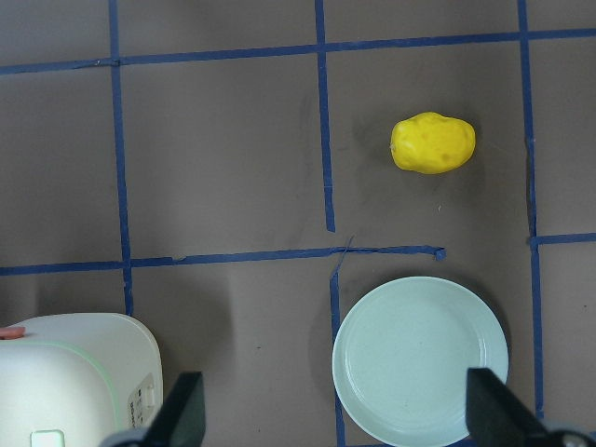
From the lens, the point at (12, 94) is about 20.4 inches away.
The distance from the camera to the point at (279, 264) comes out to 20.4 inches.
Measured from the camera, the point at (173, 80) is 20.2 inches away.
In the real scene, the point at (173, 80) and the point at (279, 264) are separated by 9.9 inches, point to point.
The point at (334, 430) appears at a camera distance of 20.5 inches.
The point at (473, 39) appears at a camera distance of 19.9 inches.
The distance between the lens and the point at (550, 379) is 20.2 inches.
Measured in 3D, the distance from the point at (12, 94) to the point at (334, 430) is 22.0 inches.
